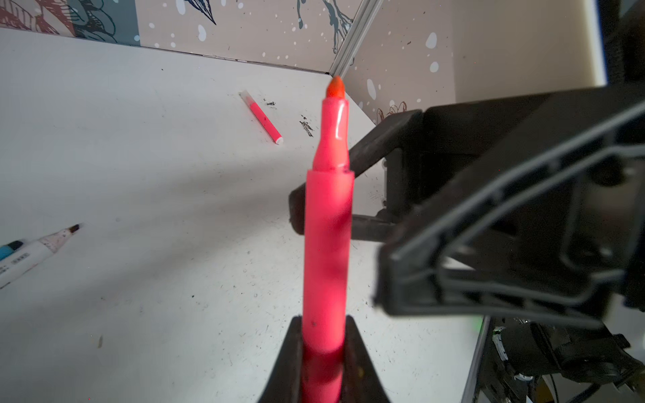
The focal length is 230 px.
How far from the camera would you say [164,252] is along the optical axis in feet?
0.773

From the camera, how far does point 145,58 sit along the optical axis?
1.281 feet

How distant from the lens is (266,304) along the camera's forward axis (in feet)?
0.832

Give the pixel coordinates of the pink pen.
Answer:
[326, 244]

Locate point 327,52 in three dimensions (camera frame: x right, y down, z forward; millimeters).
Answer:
(20, -438, 737)

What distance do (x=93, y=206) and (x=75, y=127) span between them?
0.110 m

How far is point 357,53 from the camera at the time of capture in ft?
2.471

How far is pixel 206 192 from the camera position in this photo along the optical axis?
0.978 feet

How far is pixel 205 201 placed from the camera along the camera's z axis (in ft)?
0.952

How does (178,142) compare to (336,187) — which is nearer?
(336,187)

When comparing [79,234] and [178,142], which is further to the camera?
[178,142]

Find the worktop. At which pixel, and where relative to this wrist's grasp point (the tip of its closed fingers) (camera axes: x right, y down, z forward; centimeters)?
(139, 175), offset (-21.6, -7.5, 17.6)

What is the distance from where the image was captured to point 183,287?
0.227 metres

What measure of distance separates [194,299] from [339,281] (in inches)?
8.54

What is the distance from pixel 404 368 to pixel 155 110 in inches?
18.95

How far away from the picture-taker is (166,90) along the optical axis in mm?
372

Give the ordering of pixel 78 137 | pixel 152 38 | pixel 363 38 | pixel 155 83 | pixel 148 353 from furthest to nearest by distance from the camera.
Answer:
pixel 363 38 > pixel 152 38 > pixel 155 83 > pixel 78 137 > pixel 148 353

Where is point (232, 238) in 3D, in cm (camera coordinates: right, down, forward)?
(-10.8, 4.8, 27.9)

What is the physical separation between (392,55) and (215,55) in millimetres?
491
